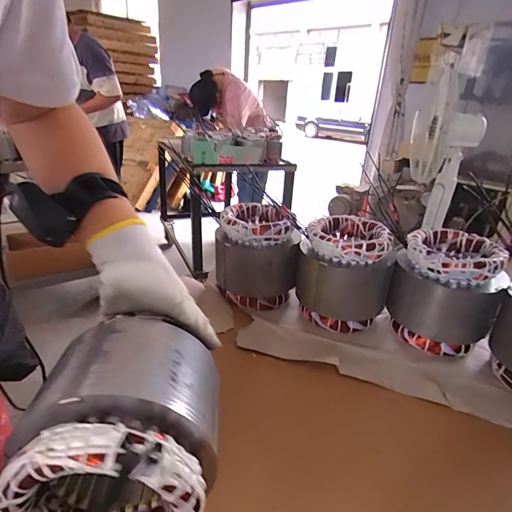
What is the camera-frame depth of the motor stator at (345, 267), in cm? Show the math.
Edge pixels: (345, 215), (345, 333)
Actual span across the view: about 20.1 cm
Span in pixels = 333 - 215 = 118 px
Focal length: about 350 px
Distance from the camera = focal length * actual span / span in pixels = 350 * 20.1 / 118 = 59.6 cm
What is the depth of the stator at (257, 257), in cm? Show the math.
Edge pixels: (258, 203), (258, 311)
Actual span across the view: about 19.2 cm
Span in pixels = 311 - 203 = 108 px
Distance from the camera = focal length * actual span / span in pixels = 350 * 19.2 / 108 = 62.2 cm
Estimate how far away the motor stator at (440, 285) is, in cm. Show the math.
Edge pixels: (447, 228), (447, 356)
Actual span across the view: about 20.2 cm
Span in pixels = 356 - 228 = 128 px
Distance from the camera = focal length * actual span / span in pixels = 350 * 20.2 / 128 = 55.2 cm
